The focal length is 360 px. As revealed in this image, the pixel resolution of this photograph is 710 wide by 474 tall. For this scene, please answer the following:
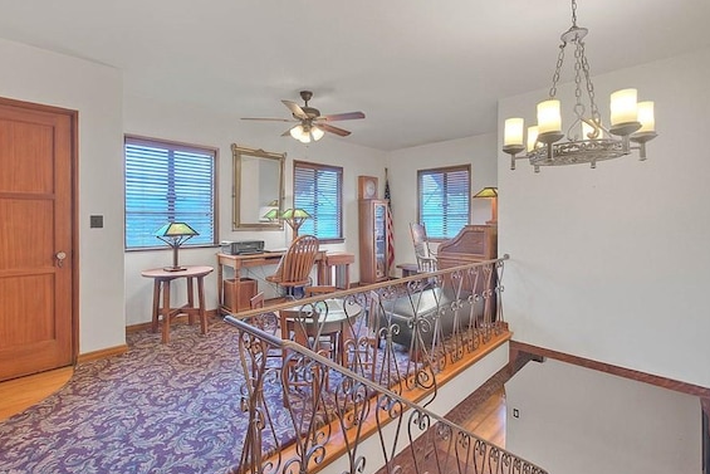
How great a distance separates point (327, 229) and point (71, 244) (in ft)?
12.3

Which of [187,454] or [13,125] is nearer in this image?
[187,454]

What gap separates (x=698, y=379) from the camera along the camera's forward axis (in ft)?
9.76

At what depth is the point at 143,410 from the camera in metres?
2.31

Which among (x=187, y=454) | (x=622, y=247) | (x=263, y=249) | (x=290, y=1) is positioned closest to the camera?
(x=187, y=454)

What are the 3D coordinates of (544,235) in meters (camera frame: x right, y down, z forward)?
(1.98, -0.01, 3.76)

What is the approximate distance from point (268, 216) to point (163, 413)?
314 cm

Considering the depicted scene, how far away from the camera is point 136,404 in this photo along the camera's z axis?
7.83ft

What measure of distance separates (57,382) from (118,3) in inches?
107

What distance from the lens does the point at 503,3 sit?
2.26m

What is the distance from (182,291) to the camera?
4436 mm

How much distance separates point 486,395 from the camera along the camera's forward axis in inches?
155

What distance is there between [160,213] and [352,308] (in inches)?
115

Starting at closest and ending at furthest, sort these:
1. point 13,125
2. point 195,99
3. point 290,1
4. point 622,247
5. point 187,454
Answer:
point 187,454 < point 290,1 < point 13,125 < point 622,247 < point 195,99

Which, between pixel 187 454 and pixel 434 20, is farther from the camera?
pixel 434 20

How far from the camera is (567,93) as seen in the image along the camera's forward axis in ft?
11.8

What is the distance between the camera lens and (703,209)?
2.92 m

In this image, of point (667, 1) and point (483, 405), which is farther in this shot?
point (483, 405)

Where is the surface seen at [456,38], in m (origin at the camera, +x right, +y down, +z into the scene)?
(0.76, -1.49, 2.70)

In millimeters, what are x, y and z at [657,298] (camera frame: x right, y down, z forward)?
(2630, 534, 3132)

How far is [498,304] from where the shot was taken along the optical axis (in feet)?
13.5

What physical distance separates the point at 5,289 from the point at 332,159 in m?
4.47

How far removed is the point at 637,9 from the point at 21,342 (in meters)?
5.06
